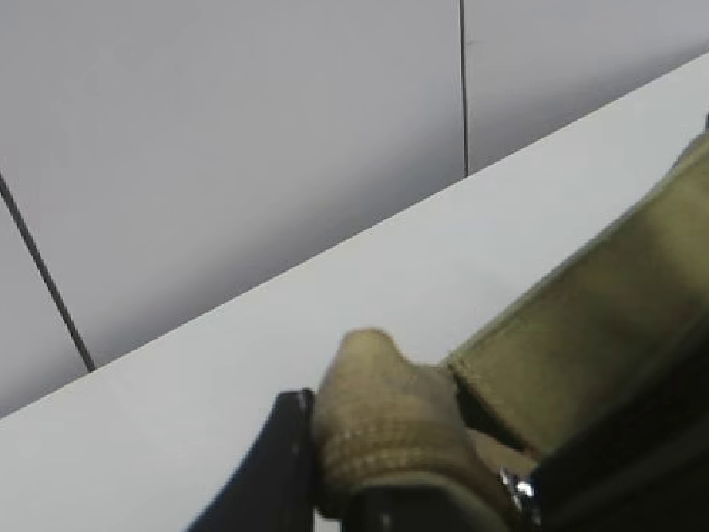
Prompt: Is the spot at (x=261, y=265) more remote from the camera than the pale grey wall at (x=214, y=125)? True or false?
Response: True

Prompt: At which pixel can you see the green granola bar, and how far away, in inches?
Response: No green granola bar in view, so I can't say.

